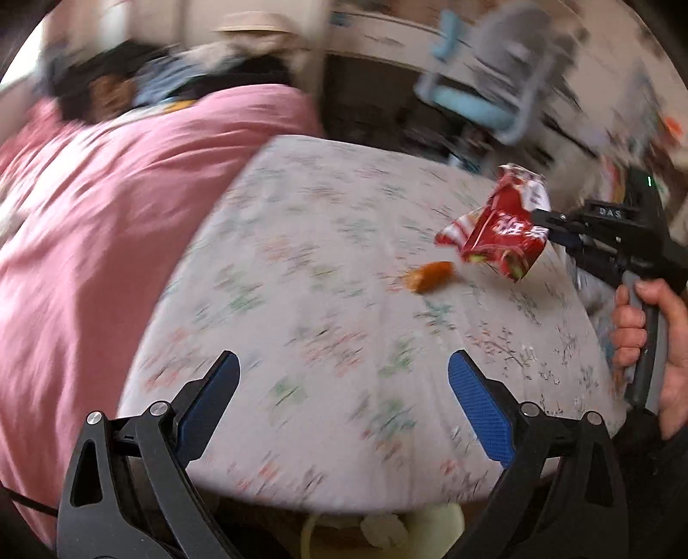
So how far away from us is point [315, 126] in this picture? Roughly is fine. 589 millimetres or so.
So how far away from us is point [307, 173] in this picture? Roughly is fine. 346 millimetres or so.
So how far away from us is point [248, 474] in this picture? Roughly is fine. 122 millimetres or so.
So how far away from us is point [434, 68] in this picture? Roughly is fine. 587 millimetres or so.
So how far away from us is point [260, 205] in this picture? Roughly is fine. 286 millimetres or so.
So how far away from us is point [443, 129] in this picture? Roughly is fine. 1335 millimetres or so.
